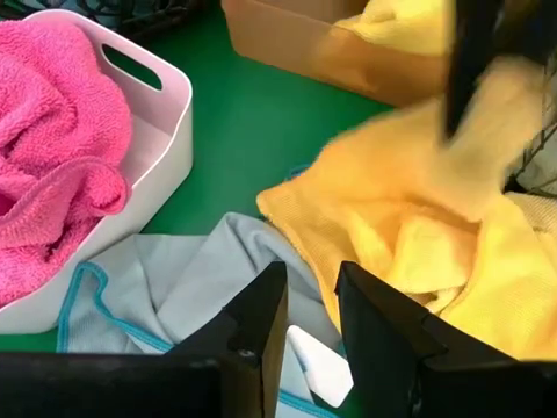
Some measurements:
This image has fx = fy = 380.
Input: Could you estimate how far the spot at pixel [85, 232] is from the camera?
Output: 219 millimeters
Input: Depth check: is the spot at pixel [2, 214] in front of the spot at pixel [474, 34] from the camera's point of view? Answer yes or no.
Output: No
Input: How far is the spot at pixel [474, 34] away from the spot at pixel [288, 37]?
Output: 214 millimeters
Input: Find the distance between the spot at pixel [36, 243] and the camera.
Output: 187 millimeters
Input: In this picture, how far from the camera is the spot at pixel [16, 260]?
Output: 187 millimeters
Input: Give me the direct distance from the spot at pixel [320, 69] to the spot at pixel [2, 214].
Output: 272 millimeters
